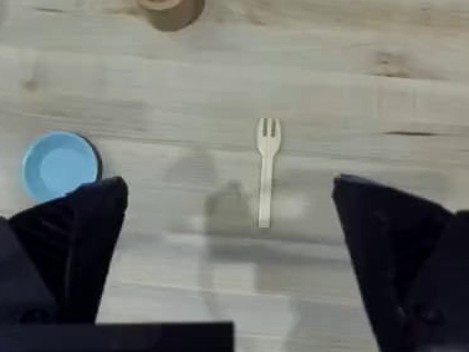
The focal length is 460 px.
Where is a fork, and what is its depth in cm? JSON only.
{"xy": [269, 129], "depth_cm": 47.5}
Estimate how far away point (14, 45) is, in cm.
49.2
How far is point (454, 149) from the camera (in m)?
0.468
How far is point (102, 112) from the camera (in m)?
0.483
